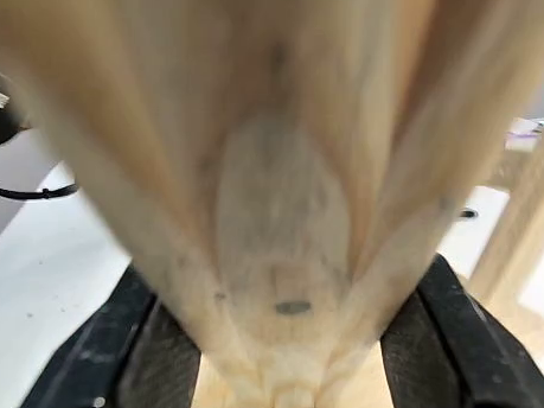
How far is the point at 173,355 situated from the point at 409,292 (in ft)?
0.147

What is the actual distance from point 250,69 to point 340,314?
0.147ft

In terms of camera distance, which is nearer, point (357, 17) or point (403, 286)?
point (357, 17)

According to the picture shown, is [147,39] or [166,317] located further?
[166,317]

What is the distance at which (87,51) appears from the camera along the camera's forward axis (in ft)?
0.127

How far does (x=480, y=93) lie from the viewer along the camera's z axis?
4.2cm

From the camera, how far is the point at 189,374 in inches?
2.81

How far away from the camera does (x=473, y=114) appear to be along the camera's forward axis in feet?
0.144

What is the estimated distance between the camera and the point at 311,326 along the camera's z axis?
65 millimetres

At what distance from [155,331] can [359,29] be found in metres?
0.053

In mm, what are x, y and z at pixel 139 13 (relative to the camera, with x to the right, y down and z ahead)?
(-13, -18, 37)

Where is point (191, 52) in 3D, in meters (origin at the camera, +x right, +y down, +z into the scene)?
(-0.008, -0.015, 0.038)

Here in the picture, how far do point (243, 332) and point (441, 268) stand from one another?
0.040 m

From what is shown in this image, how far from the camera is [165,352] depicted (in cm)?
6.2

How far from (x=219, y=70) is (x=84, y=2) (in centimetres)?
1.4

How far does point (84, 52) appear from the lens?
3.9 centimetres

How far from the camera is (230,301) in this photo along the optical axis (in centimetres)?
6.0

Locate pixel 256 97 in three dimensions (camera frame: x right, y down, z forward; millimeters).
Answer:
(-2, -12, 41)

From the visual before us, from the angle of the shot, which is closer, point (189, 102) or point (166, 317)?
point (189, 102)

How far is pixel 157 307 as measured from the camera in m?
0.061
